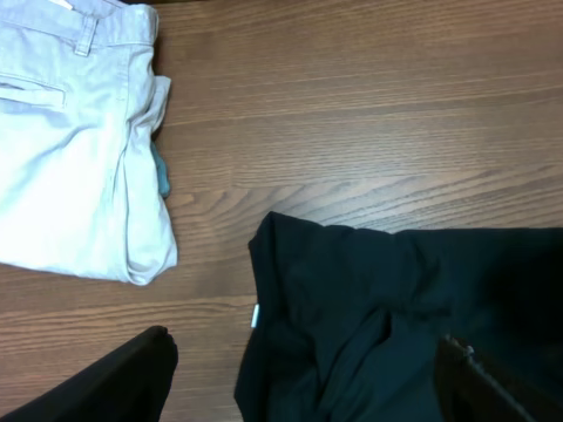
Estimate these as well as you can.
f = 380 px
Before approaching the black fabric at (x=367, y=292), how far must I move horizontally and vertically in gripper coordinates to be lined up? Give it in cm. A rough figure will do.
7 centimeters right / 20 centimeters down
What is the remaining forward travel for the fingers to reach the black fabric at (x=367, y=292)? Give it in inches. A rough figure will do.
11 inches
